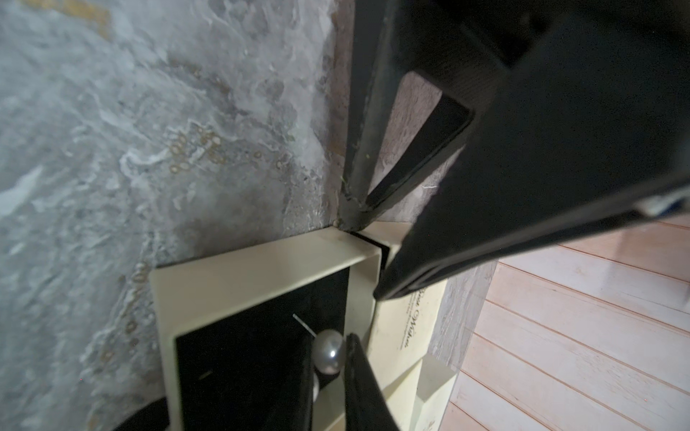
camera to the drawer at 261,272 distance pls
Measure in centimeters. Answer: 7.9 cm.
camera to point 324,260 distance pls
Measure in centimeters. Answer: 8.9 cm.
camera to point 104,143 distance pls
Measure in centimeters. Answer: 6.1 cm.
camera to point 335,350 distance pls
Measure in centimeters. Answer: 9.4 cm.
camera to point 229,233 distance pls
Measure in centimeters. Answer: 8.8 cm.
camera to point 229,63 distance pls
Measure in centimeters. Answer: 7.5 cm.
